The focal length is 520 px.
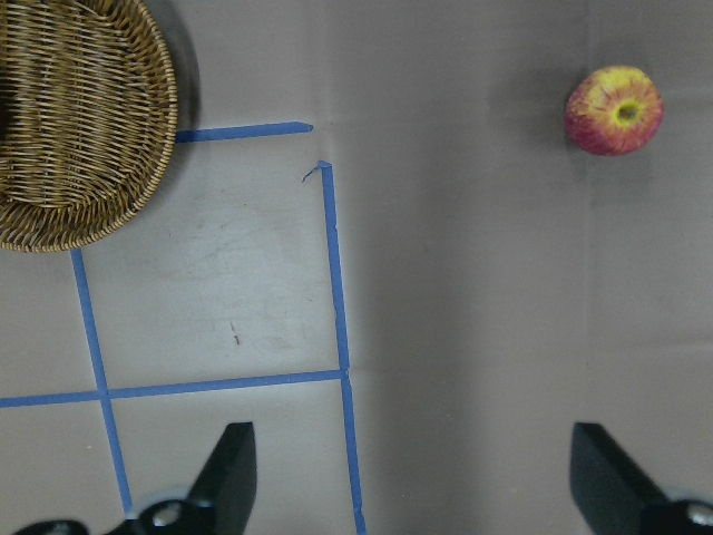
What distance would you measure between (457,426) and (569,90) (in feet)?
1.09

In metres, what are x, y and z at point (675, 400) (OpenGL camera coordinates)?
(0.318, -0.132, -0.518)

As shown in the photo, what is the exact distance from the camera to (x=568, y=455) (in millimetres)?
526

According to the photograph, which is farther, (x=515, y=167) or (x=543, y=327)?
(x=543, y=327)

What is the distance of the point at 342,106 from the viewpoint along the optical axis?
452mm

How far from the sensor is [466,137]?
0.46 meters

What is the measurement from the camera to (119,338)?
488 mm

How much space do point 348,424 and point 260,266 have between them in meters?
0.18

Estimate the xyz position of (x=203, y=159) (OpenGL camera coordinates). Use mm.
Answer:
(-138, 97, -457)

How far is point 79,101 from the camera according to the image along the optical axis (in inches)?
17.29

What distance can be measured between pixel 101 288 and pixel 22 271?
7.2 centimetres

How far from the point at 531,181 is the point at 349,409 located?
0.28 m

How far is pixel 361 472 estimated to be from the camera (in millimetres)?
523

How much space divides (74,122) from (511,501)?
21.73 inches

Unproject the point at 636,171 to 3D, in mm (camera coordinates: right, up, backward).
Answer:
(253, 90, -472)

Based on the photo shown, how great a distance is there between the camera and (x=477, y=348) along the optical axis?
1.640ft

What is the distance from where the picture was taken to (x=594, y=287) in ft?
1.61

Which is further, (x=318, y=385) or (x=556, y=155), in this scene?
(x=318, y=385)

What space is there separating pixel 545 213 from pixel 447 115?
12.8 cm

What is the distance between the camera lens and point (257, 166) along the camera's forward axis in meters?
0.46
